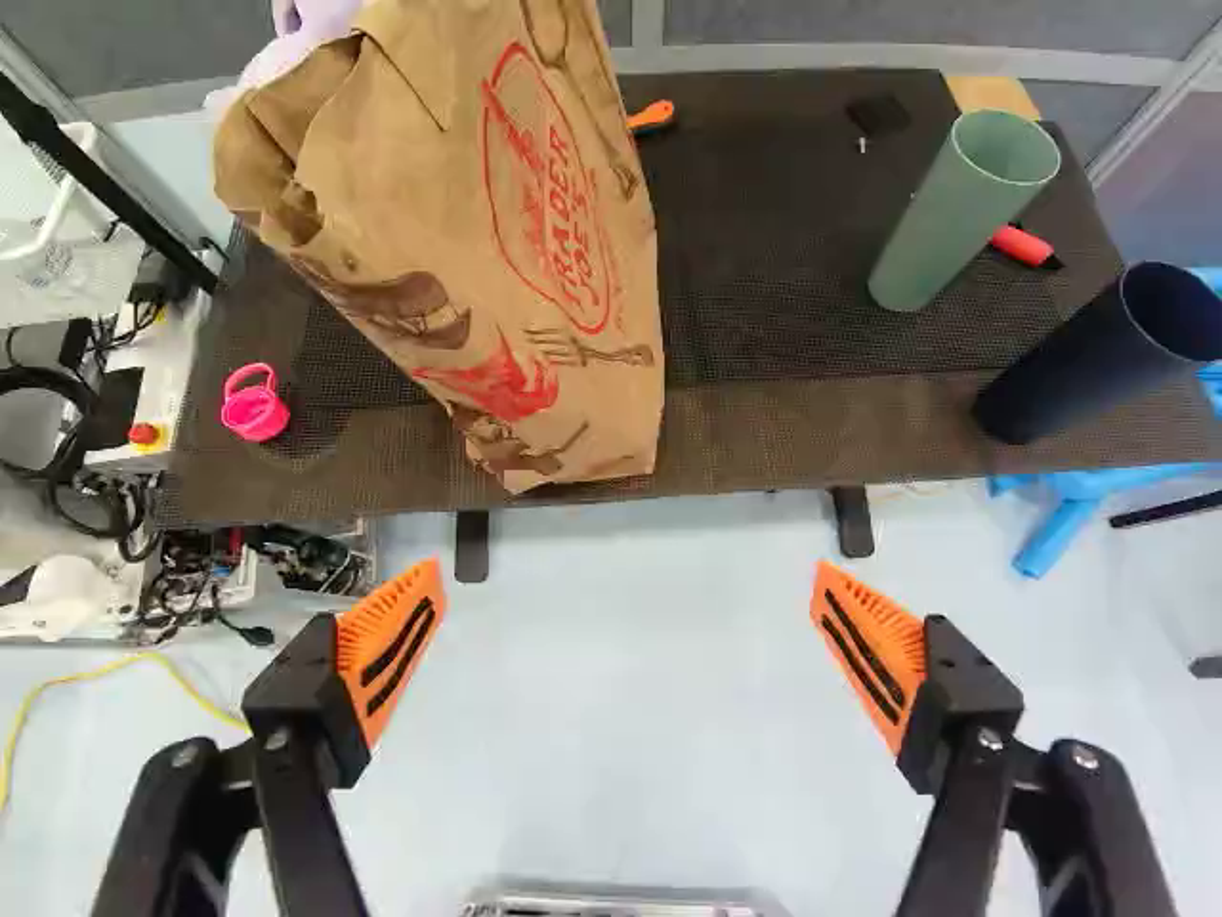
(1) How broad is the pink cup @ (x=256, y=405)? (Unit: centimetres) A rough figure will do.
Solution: Around 6 centimetres across.
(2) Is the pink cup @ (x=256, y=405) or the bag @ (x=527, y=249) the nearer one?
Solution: the bag
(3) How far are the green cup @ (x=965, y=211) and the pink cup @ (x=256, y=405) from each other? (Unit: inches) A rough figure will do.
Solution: That's roughly 27 inches.
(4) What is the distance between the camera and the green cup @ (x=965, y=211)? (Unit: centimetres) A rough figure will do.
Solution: About 38 centimetres from the camera.
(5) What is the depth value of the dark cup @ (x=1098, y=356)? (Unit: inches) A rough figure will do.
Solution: Looks like 13 inches.
